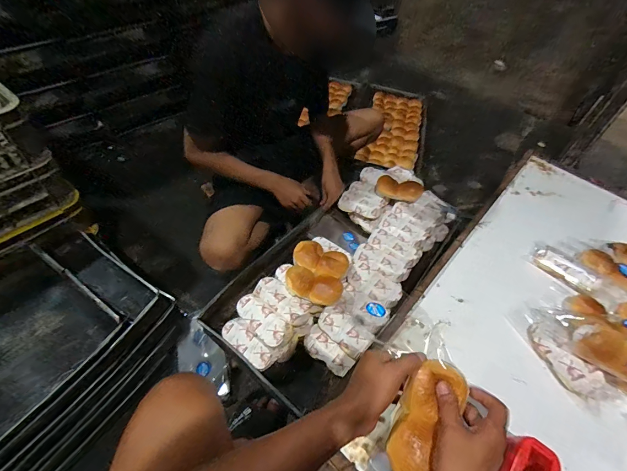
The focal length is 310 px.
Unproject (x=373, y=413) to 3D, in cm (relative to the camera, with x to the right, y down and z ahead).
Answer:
(6.7, 20.0, 35.3)

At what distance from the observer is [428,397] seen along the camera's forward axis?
0.387 m

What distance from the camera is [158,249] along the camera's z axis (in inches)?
41.82

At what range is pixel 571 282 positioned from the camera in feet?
2.482

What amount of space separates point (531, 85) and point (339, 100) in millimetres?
1244

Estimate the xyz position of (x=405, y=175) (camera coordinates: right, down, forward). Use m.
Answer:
(0.312, -0.205, 1.068)

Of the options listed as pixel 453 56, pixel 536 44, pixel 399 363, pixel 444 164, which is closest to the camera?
pixel 399 363

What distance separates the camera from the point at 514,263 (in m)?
0.820

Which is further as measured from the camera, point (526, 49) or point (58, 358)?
point (526, 49)

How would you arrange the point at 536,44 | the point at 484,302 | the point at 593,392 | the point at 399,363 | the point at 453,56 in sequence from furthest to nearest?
the point at 453,56, the point at 536,44, the point at 484,302, the point at 593,392, the point at 399,363

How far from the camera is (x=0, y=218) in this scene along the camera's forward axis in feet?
2.306

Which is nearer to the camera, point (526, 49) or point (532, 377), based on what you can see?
point (532, 377)

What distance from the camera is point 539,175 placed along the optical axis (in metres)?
1.056

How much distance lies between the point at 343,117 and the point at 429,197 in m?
0.406

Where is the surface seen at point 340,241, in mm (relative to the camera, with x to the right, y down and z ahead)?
(90, 21, 1057)

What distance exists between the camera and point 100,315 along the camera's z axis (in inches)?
26.10

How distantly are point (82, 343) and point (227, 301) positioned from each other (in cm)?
30.0

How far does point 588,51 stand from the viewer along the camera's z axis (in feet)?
5.543

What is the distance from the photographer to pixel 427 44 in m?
2.149

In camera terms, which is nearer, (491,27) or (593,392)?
(593,392)

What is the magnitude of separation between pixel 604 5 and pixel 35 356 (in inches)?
104.59

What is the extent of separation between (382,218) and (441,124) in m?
1.340

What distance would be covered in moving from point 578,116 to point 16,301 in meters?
2.486
